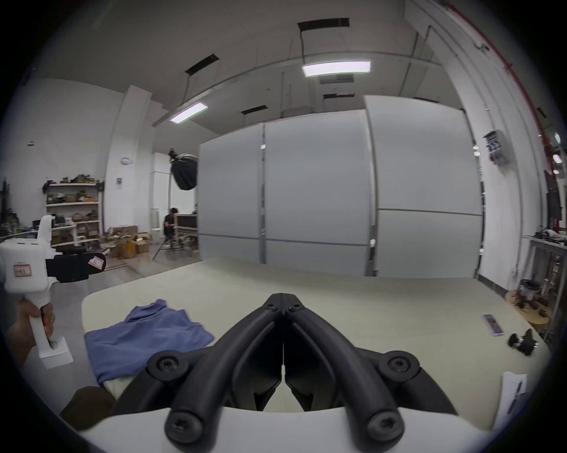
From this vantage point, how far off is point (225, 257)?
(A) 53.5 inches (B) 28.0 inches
(A) 53.5 inches
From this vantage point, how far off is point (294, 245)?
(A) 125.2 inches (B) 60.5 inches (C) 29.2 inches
(B) 60.5 inches
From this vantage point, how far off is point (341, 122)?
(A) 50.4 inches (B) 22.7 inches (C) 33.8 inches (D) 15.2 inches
(A) 50.4 inches
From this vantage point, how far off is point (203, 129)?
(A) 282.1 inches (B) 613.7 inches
(A) 282.1 inches
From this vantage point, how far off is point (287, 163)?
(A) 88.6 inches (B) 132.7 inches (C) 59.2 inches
(C) 59.2 inches
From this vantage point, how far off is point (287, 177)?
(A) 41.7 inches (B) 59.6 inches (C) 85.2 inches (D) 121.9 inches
(B) 59.6 inches
